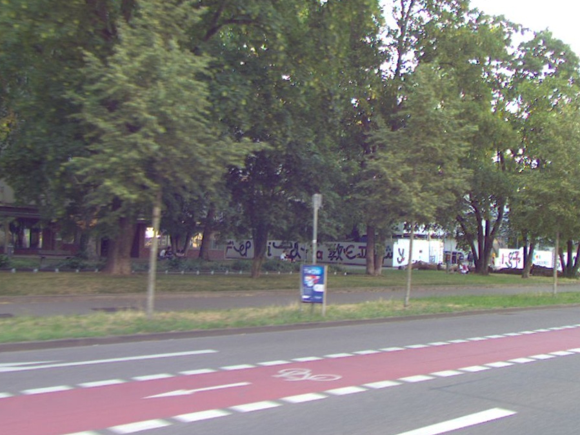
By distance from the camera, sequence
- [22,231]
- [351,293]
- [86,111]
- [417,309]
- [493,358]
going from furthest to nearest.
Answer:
[22,231] > [351,293] > [417,309] > [86,111] > [493,358]

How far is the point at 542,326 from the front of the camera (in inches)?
605

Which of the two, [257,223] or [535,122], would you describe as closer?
[257,223]

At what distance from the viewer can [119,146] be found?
1300 centimetres

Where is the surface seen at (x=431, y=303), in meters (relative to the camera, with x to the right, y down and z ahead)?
(4.13, 2.46, 19.28)

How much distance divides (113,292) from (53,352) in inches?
311

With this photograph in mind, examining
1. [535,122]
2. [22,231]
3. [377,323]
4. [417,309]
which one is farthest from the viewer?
[22,231]

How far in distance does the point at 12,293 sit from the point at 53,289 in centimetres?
119

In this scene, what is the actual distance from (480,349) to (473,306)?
8.51 meters

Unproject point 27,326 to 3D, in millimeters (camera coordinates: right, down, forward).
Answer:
(-4931, 1968, 11549)

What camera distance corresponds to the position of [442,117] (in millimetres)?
18776

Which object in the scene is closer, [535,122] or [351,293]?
[351,293]

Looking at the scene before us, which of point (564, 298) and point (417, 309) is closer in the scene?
point (417, 309)

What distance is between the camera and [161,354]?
31.1 ft

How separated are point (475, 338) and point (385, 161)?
675 centimetres

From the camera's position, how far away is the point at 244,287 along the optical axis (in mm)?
20984

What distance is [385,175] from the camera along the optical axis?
1834 cm

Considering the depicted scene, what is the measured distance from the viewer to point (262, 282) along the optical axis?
2223 centimetres

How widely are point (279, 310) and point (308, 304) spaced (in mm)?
1289

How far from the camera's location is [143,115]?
1212 cm

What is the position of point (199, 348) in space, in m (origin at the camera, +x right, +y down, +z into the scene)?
(-1.51, 2.07, 10.36)

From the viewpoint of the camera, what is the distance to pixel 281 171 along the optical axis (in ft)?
77.5

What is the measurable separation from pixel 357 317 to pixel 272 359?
630 centimetres
